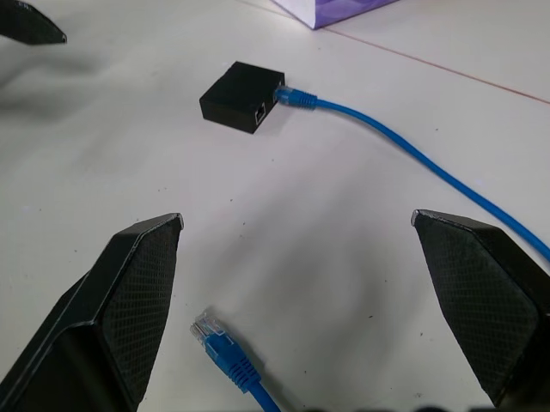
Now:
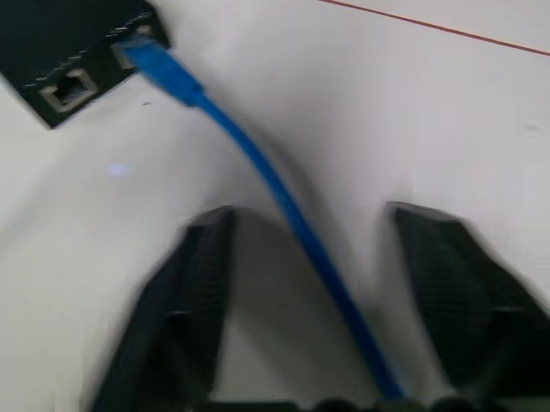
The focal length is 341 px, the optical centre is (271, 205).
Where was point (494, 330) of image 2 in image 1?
on the gripper
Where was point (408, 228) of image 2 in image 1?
on the gripper
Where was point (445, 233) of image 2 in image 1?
on the gripper
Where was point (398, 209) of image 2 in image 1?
on the gripper
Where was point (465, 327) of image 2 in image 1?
on the gripper
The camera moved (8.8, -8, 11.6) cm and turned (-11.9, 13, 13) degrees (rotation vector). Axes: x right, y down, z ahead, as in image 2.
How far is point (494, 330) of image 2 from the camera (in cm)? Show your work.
Match in image 1: it moves with the camera, so can't triangulate
Depth: about 6.3 cm
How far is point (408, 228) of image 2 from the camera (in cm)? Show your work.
Match in image 1: it moves with the camera, so can't triangulate
Depth: about 8.5 cm
